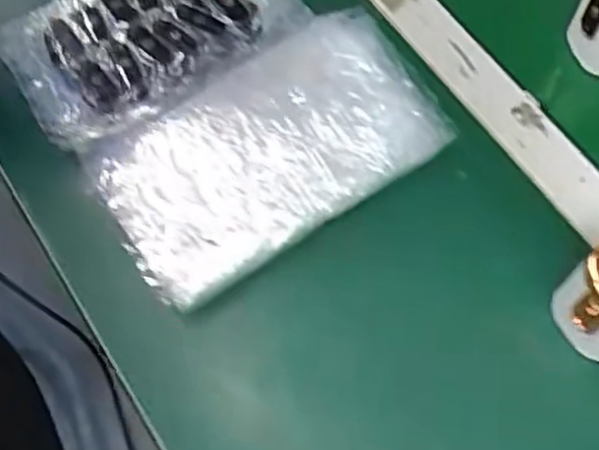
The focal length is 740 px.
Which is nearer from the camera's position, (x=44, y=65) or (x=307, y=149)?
(x=307, y=149)

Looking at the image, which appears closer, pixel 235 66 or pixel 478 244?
pixel 478 244

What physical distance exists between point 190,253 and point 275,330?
7.6 cm

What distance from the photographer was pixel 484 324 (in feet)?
1.538

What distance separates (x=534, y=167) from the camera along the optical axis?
534 mm

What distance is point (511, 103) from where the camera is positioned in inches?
20.78

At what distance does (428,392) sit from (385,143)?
164 mm

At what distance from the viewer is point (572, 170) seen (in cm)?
52.0

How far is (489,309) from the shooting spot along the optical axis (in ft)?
1.539

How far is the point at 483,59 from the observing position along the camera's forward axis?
1.817 ft

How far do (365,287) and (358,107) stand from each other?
0.125 m

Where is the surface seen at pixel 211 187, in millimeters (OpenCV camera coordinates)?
(-57, -24, 485)

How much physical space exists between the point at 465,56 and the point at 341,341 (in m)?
0.236

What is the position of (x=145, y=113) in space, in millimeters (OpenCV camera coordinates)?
(-107, -77, 520)

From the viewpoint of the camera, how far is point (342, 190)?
477 mm

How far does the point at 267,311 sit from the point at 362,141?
0.422 ft

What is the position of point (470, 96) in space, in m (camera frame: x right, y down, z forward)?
(0.124, -0.093, 0.539)

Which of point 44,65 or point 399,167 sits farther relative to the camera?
point 44,65

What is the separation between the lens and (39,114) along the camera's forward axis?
0.526 meters

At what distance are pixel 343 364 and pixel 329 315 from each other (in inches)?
1.35

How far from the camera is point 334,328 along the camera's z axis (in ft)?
1.561
